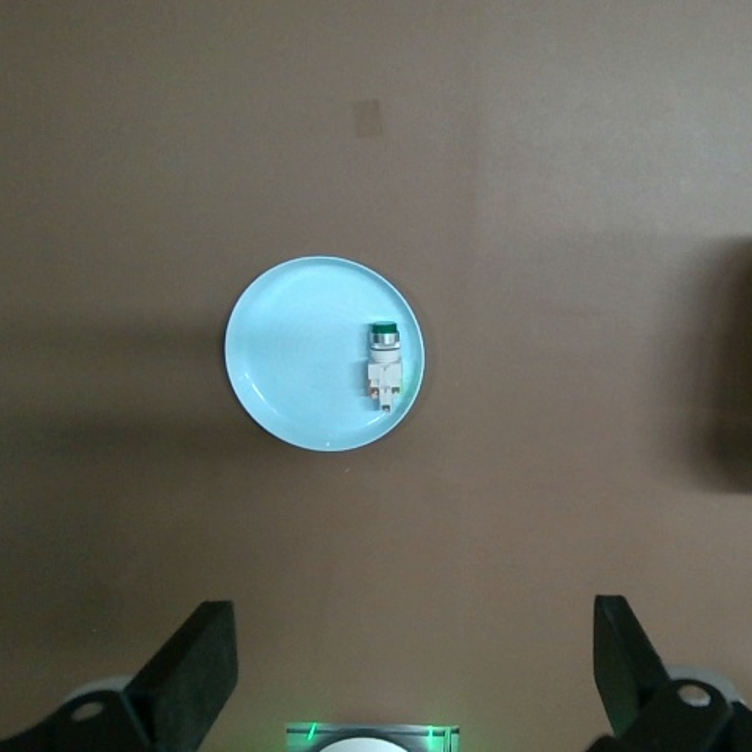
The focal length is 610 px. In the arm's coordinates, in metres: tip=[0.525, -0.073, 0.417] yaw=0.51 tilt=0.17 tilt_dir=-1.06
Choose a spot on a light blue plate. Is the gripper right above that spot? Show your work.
Light blue plate: pixel (296, 337)
Where the gripper would land: (444, 331)
Gap right in the picture ≈ -0.140 m
Gap up in the picture ≈ -0.002 m
Picture right, in the arm's axes = (cos(yaw), sin(yaw)) = (cos(0.51), sin(0.51)) = (0.873, 0.488)
Picture up, in the arm's axes = (-sin(yaw), cos(yaw)) = (-0.488, 0.873)
Move = gap right × picture right + gap up × picture up = -0.140 × (0.873, 0.488) + (-0.002) × (-0.488, 0.873) = (-0.121, -0.070) m
New position = tip + move = (0.525, -0.073) + (-0.121, -0.070) = (0.404, -0.143) m
Length of the move = √((-0.121)² + (-0.070)²) = 0.140 m
Lined up (within 0.02 m)? 0.140 ≥ 0.02, so no
